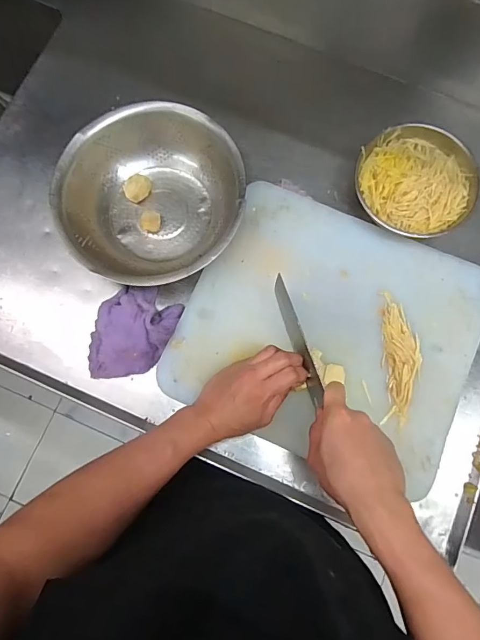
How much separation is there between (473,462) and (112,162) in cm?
67.1

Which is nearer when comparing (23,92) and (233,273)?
(233,273)

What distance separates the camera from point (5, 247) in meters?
0.624

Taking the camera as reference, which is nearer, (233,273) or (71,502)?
(71,502)

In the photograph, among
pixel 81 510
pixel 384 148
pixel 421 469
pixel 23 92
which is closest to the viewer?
pixel 81 510

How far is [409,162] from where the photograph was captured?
556mm

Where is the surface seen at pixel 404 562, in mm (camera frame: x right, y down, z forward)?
(140, 205, 340)

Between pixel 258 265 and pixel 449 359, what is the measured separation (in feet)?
0.979

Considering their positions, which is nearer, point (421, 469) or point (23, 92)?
point (421, 469)

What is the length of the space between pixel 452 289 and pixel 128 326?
1.491ft

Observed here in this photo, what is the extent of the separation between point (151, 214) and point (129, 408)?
11.10 inches

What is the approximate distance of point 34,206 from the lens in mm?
639

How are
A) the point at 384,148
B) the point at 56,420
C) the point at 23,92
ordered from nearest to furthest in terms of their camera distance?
the point at 384,148 → the point at 23,92 → the point at 56,420

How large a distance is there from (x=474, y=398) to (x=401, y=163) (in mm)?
350

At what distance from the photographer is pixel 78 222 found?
571mm

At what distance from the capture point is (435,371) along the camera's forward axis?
0.548m

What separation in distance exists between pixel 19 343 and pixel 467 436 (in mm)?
645

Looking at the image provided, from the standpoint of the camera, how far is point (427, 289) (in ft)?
1.871

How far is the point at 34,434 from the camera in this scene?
1464 mm

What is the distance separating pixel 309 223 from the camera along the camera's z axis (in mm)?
589

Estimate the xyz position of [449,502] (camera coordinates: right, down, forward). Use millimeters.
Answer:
(279, 242, 528)

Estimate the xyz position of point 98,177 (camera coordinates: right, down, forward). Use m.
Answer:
(-0.210, -0.213, 0.605)

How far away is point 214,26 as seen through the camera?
0.717 metres
